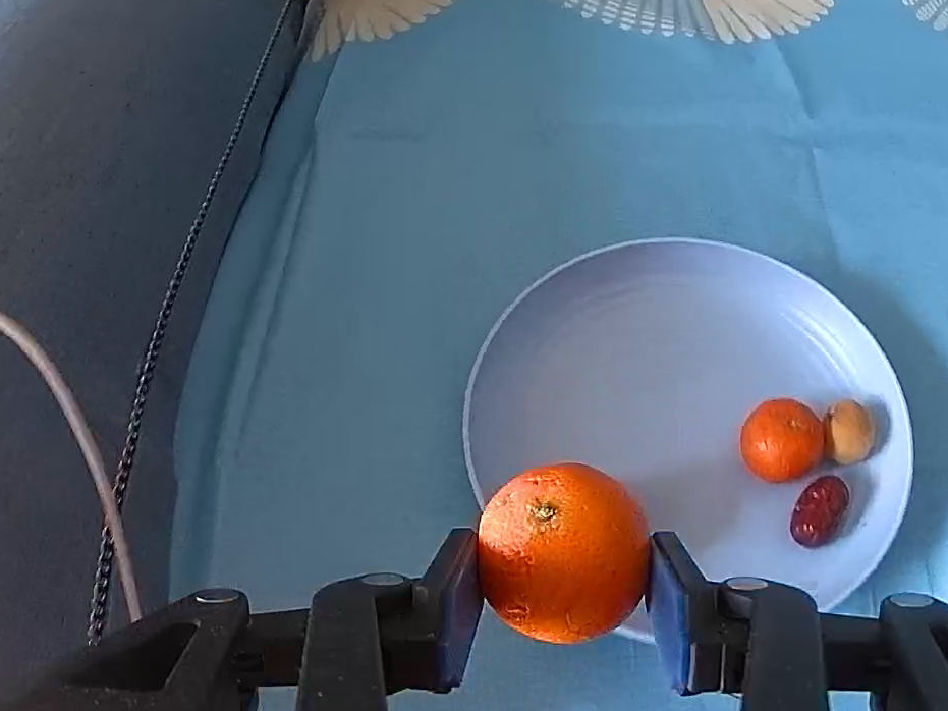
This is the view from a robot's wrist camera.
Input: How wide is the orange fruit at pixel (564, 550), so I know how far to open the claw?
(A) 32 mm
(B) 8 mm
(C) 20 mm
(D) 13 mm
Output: (A)
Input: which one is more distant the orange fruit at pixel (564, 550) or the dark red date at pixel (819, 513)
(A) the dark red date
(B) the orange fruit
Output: (A)
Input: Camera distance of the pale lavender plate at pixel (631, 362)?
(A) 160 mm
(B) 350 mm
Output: (B)
